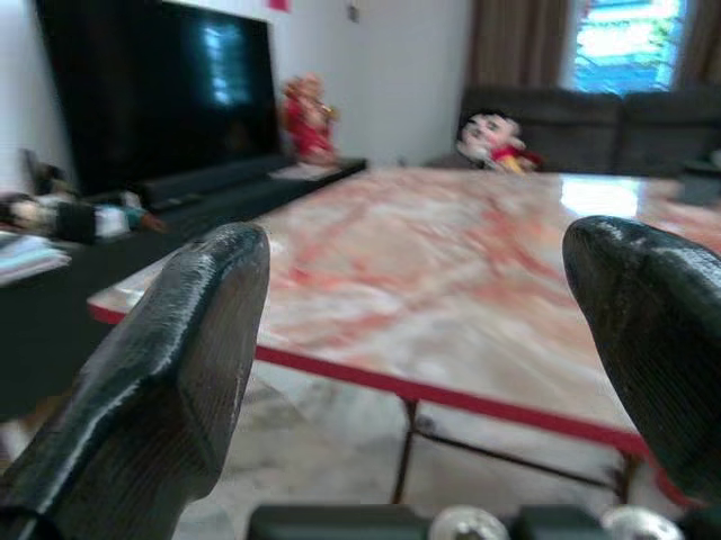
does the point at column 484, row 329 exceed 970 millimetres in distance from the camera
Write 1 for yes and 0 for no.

0

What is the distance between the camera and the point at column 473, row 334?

394 millimetres

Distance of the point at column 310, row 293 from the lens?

478 millimetres

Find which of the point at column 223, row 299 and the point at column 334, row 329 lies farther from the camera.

the point at column 334, row 329

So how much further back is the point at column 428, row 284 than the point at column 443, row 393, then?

162 millimetres

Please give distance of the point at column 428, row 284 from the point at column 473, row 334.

109 millimetres

